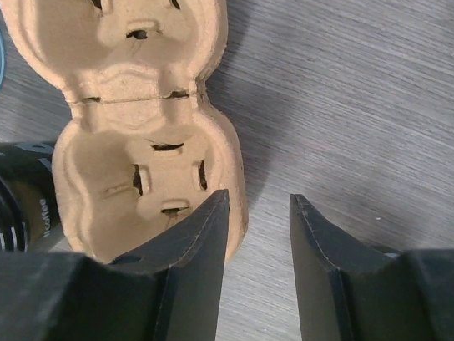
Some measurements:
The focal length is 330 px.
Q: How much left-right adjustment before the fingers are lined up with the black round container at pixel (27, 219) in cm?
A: 11.5 cm to the left.
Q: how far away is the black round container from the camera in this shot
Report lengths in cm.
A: 16.1 cm.
